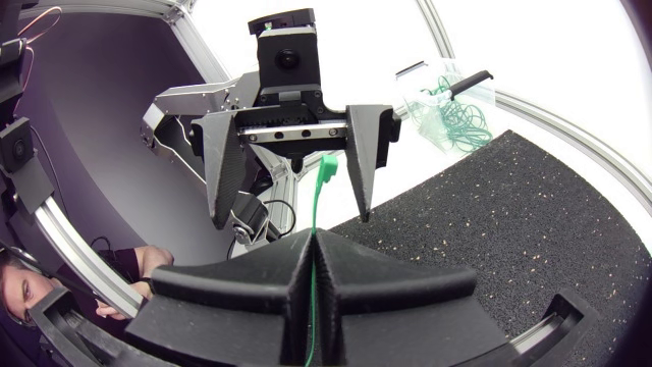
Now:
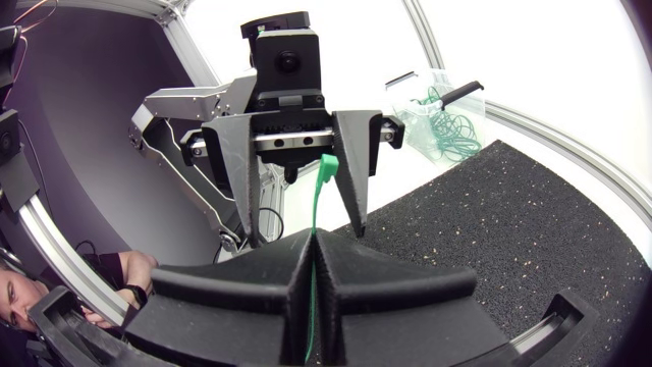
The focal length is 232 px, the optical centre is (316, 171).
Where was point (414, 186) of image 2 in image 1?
[425, 176]
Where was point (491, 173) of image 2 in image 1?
[502, 164]
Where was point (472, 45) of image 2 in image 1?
[481, 33]
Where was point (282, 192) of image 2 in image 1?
[296, 183]
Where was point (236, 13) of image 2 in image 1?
[243, 11]
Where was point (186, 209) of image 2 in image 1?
[202, 202]
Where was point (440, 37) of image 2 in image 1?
[449, 26]
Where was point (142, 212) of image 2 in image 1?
[157, 207]
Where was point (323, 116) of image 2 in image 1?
[321, 110]
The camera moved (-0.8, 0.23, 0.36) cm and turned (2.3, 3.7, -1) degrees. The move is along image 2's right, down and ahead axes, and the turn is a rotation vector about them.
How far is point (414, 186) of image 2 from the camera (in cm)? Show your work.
In image 1: (425, 176)
Lens distortion: too large to triangulate
Depth by eye ≈ 48.9 cm
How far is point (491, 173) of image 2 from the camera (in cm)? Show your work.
In image 1: (502, 164)
Lens distortion: too large to triangulate
Depth by eye ≈ 36.9 cm
